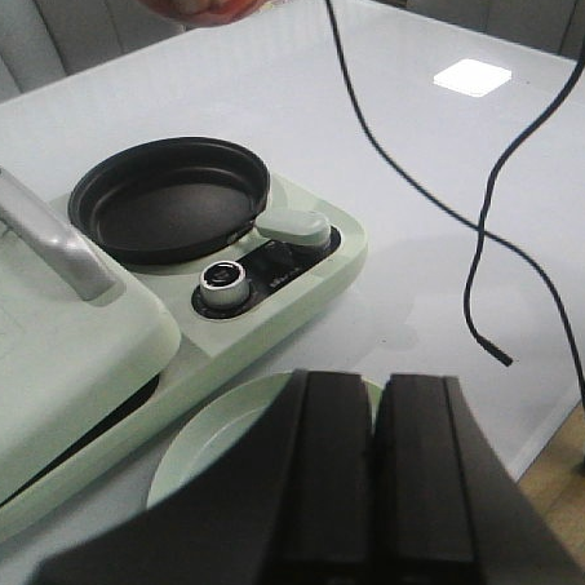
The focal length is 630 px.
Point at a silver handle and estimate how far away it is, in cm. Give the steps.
Location: (49, 235)
Endpoints: (28, 243), (56, 214)
Span in the image = √((56 - 28)² + (243 - 214)²) = 40 px
True span ≈ 2.3 cm
Distance from the camera = focal length × true span / span in the image = 630 × 2.3 / 40 = 36.2 cm
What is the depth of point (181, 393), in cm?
42.2
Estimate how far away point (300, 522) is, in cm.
7.6
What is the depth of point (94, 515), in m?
0.411
